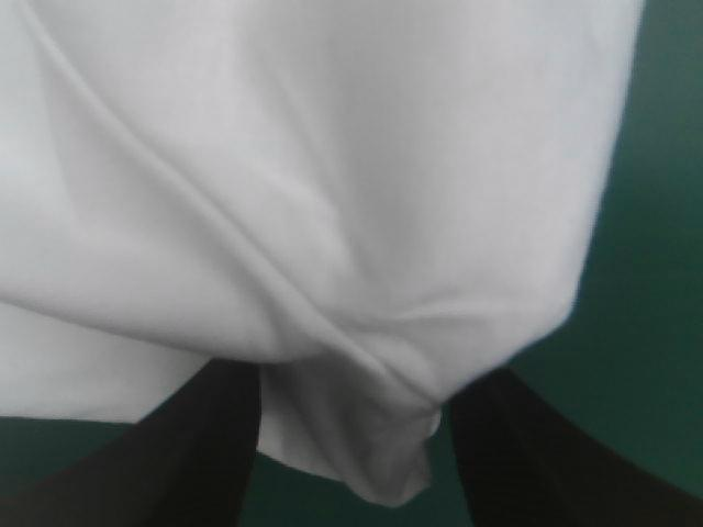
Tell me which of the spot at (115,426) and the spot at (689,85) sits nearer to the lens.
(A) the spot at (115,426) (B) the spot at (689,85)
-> (B)
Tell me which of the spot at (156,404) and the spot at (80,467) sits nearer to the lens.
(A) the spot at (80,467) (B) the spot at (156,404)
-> (A)
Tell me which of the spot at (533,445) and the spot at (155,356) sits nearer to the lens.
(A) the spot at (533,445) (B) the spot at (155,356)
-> (A)
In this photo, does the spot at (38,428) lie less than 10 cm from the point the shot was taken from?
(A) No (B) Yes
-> (A)
